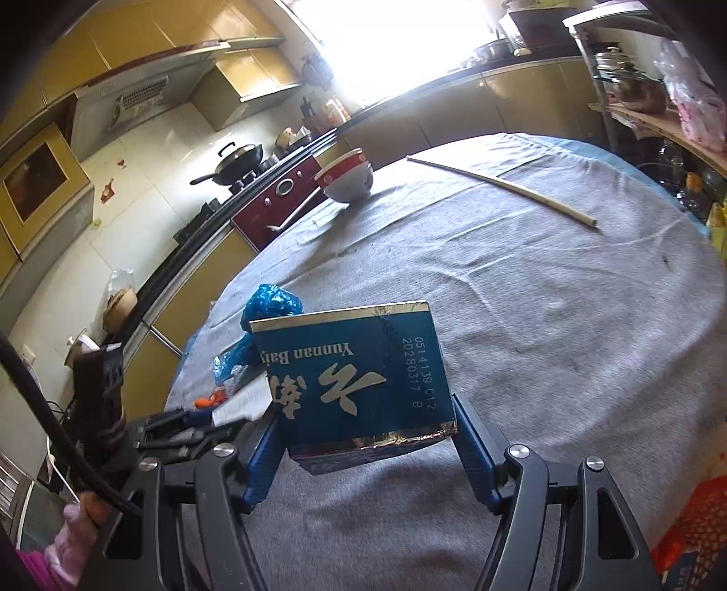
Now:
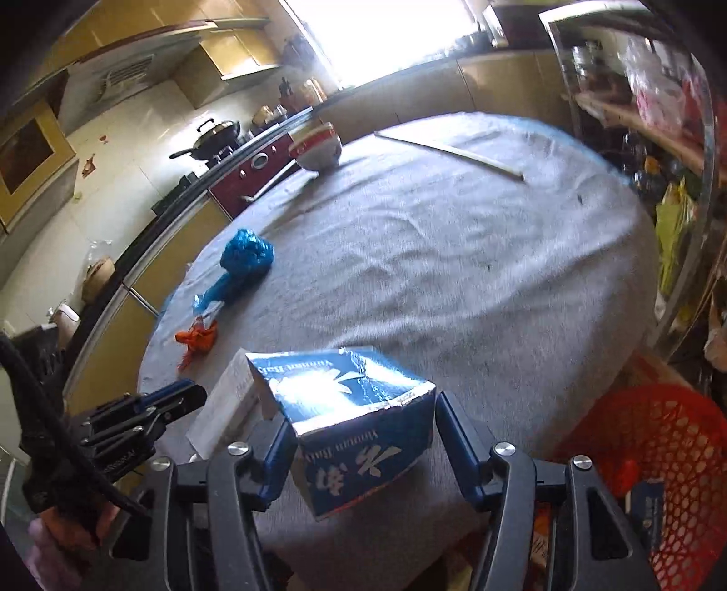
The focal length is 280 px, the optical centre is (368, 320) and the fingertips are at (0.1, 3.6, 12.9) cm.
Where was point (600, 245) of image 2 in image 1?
[697, 337]
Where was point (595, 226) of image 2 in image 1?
[689, 305]
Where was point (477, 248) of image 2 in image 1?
[560, 335]
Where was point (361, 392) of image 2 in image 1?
out of view
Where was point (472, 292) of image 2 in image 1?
[558, 408]
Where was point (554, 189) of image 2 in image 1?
[634, 243]
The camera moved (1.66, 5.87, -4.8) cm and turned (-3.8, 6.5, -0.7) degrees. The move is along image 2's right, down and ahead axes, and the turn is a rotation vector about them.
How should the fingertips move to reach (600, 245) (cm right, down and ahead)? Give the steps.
In image 1: (697, 337)
Lens distortion: too large to triangulate
Depth by eye ≈ 14.2 cm
Right of the camera ≈ 16.5 cm
Down from the camera ≈ -5.3 cm
Offset = (right, down, depth) − fingertips = (16.5, -5.3, 14.2) − (0.1, 3.6, 12.9) = (16.4, -8.9, 1.3) cm
Between the fingers? no
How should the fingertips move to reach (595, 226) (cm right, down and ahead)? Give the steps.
In image 1: (689, 305)
Lens distortion: too large to triangulate
Depth by eye ≈ 15.3 cm
Right of the camera ≈ 17.6 cm
Down from the camera ≈ -7.3 cm
Offset = (right, down, depth) − fingertips = (17.6, -7.3, 15.3) − (0.1, 3.6, 12.9) = (17.5, -10.9, 2.4) cm
Between the fingers? no
